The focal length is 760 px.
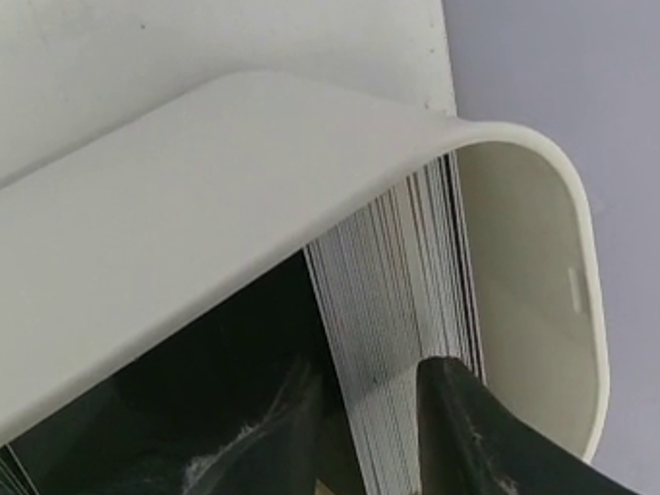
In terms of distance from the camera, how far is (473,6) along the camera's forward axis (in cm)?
22.1

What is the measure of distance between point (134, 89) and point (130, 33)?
0.012 metres

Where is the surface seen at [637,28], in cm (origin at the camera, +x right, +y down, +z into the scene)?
(8.2, -5.9, 19.8)

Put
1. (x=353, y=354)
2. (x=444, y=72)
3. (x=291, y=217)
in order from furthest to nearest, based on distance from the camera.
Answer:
(x=444, y=72), (x=353, y=354), (x=291, y=217)

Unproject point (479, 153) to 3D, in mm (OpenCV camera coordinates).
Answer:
(29, -18, 144)

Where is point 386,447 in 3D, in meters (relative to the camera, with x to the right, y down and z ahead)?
(0.012, 0.043, 0.164)

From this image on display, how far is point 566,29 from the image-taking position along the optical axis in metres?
0.217

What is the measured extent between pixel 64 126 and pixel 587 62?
143 millimetres

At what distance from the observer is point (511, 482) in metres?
0.079

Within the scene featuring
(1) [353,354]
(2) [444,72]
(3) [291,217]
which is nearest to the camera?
(3) [291,217]

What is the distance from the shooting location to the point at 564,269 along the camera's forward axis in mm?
152

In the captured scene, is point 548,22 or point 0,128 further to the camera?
point 548,22

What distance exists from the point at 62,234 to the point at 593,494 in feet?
0.314

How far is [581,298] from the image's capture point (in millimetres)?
153

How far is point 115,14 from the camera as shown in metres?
0.162

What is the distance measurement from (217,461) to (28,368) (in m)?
0.032

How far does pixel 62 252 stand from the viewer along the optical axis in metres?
0.126

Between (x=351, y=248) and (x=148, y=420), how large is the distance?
0.069 m

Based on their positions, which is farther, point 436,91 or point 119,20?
point 436,91

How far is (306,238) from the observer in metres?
0.111

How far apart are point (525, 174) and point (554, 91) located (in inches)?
3.96

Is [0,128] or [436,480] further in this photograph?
[0,128]

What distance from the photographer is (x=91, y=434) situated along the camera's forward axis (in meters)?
0.169
